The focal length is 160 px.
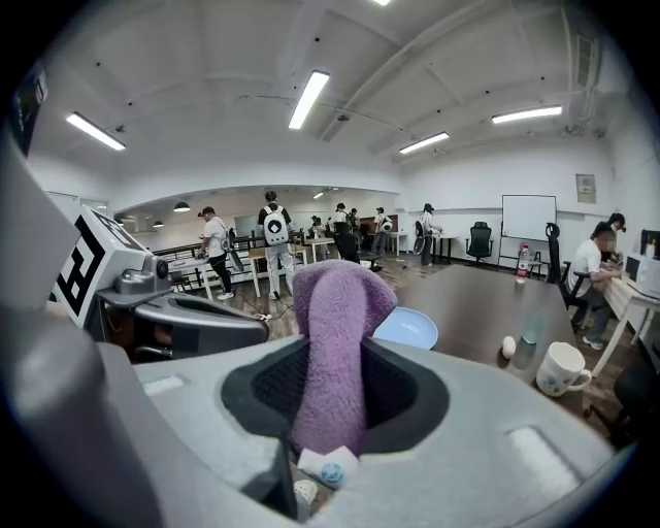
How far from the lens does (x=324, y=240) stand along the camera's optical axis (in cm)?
398.7

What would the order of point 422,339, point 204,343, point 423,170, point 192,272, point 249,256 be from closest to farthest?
point 204,343 → point 422,339 → point 249,256 → point 192,272 → point 423,170

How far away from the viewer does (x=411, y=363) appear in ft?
0.199

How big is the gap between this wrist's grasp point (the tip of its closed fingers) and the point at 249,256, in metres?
2.749

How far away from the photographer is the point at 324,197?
218.66 inches

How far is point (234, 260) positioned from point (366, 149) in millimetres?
4668

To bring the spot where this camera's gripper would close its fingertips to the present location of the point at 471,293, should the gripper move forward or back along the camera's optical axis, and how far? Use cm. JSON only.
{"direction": "forward", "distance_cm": 51.0}

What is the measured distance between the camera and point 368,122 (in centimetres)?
283.9

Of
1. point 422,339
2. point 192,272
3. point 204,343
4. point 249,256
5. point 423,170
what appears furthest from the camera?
point 423,170

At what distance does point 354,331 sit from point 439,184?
5.442 meters

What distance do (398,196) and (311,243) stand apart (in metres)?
3.826

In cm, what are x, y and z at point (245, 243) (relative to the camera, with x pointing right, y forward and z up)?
(-212.8, 352.4, 40.7)

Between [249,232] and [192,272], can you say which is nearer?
[192,272]

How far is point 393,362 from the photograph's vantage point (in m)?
0.064

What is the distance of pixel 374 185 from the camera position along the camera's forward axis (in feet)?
14.906

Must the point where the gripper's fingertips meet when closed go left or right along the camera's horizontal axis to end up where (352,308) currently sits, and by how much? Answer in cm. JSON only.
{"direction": "right", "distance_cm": 1.9}

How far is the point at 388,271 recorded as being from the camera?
3.614 m

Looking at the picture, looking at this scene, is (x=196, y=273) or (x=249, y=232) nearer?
(x=196, y=273)

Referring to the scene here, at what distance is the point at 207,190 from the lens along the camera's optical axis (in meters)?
2.656

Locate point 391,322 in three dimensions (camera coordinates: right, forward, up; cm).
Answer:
(20.4, 51.0, -21.7)

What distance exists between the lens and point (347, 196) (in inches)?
229.64

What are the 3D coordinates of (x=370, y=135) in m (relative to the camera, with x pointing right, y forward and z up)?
(0.987, 3.420, 3.289)

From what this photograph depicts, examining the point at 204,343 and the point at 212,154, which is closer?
the point at 204,343

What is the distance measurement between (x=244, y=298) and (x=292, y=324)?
1303 millimetres

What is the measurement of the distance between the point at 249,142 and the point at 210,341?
13.776 feet

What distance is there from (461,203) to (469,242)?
1.089 meters

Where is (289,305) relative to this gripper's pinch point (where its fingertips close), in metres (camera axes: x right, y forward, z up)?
(-0.658, 2.169, -0.633)
